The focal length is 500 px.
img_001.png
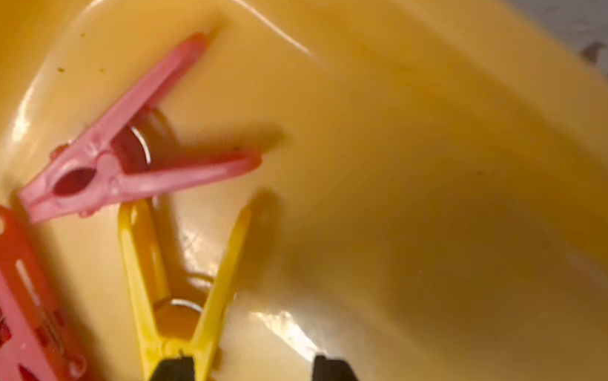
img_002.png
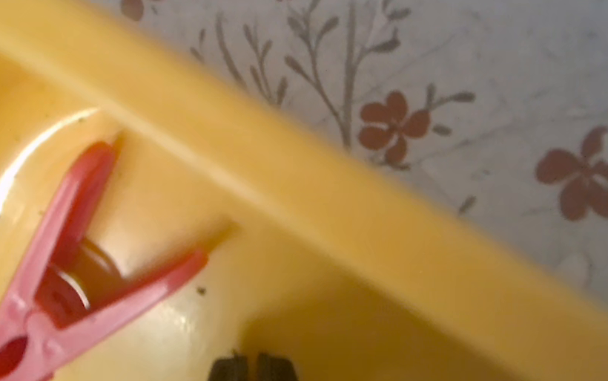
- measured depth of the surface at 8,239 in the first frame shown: 120 mm
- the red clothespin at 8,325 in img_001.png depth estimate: 120 mm
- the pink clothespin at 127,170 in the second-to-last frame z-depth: 108 mm
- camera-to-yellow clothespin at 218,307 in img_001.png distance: 117 mm
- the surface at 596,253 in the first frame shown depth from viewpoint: 118 mm
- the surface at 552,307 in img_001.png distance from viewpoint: 123 mm
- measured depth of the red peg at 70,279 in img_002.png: 102 mm
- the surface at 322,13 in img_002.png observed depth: 94 mm
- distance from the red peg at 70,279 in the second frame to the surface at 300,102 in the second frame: 58 mm
